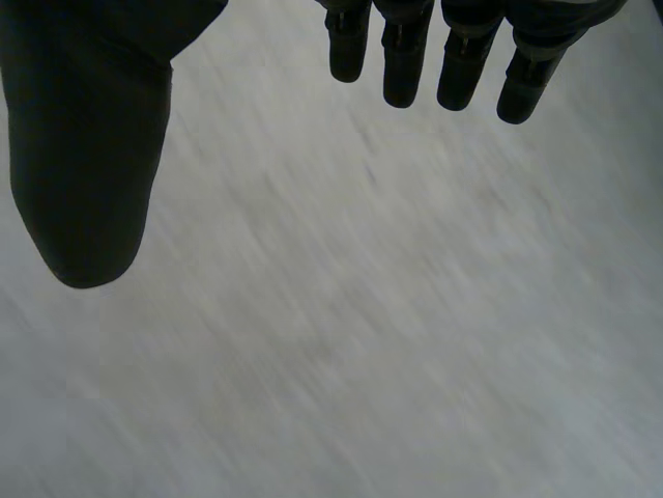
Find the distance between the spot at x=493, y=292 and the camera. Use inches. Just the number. 29
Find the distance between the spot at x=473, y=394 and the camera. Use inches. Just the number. 28
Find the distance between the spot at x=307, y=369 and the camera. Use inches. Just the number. 24
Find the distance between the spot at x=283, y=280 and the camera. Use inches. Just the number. 24
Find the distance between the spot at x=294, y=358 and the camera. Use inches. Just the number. 24
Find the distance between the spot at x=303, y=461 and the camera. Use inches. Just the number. 23
